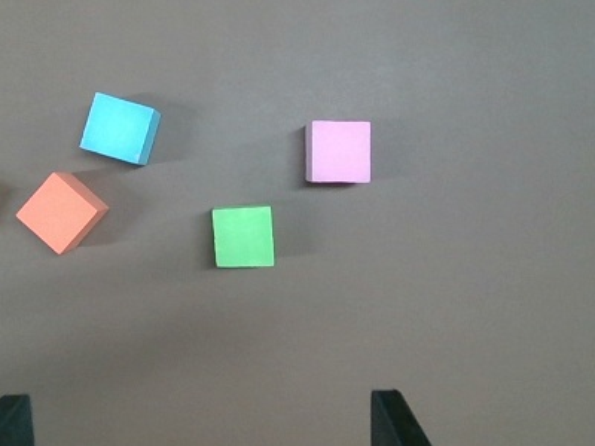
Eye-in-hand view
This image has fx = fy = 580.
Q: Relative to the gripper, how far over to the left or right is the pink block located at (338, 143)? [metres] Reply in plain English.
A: Roughly 0.112 m right for the pink block located at (338, 143).
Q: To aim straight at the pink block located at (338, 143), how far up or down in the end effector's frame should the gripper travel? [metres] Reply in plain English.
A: Go 0.058 m up.
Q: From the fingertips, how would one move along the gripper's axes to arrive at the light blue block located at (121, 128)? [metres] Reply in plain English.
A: 0.106 m left, 0.072 m up and 0.426 m forward in the hand's frame.
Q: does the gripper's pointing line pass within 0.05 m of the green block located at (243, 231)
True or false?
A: True.
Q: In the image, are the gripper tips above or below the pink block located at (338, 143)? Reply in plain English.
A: In the image, the gripper tips are below the pink block located at (338, 143).
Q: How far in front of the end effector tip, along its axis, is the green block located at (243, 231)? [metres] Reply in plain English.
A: Roughly 0.414 m ahead of the tips.
